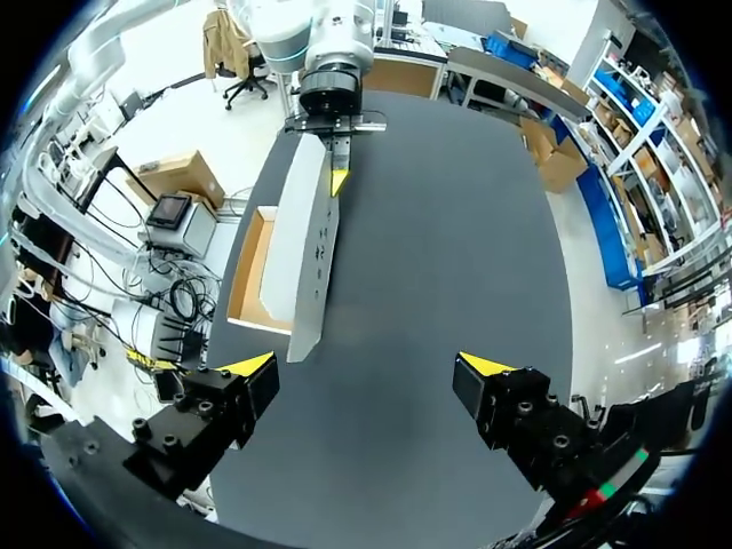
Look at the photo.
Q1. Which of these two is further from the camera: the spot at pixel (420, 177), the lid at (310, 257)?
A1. spot at pixel (420, 177)

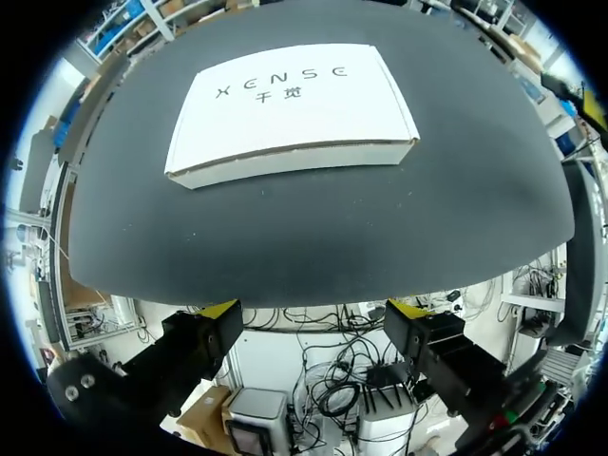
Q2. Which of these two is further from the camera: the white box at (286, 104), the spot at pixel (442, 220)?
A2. spot at pixel (442, 220)

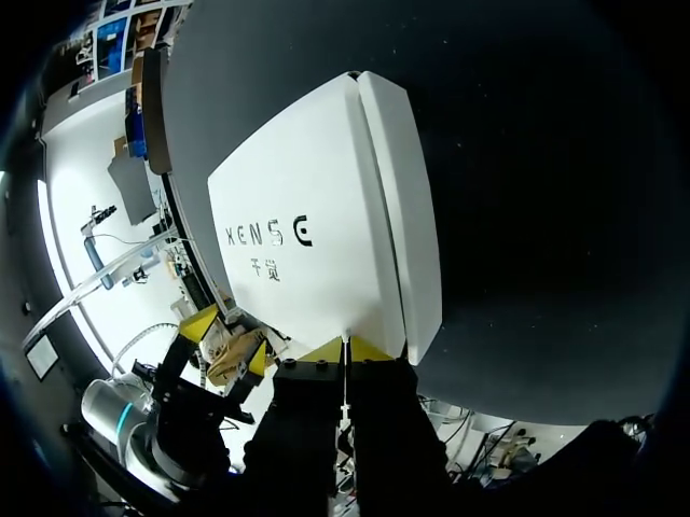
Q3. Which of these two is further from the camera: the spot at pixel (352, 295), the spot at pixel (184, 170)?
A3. spot at pixel (184, 170)

